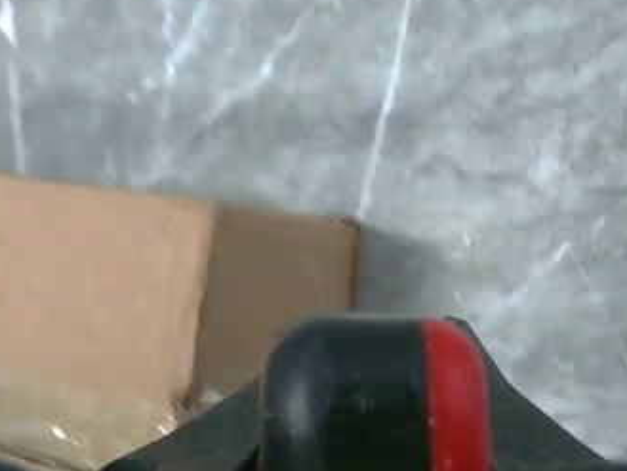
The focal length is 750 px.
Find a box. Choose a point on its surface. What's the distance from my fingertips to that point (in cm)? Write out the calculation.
Where the fingertips would meet: at (393, 334), depth ≈ 14.9 cm
Box: at (159, 298), depth ≈ 20.6 cm
Ahead = object depth - fingertip depth = 20.6 - 14.9 = 5.7 cm
Right of the fingertips ≈ -6.6 cm
Down from the fingertips ≈ -0.3 cm
Total distance = sqrt(ahead^2 + right^2 + down^2) = sqrt(5.7^2 + (-6.6)^2 + (-0.3)^2) = 8.7 cm
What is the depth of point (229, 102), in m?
0.325
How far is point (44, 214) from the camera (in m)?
0.221
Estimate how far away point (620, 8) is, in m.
0.274
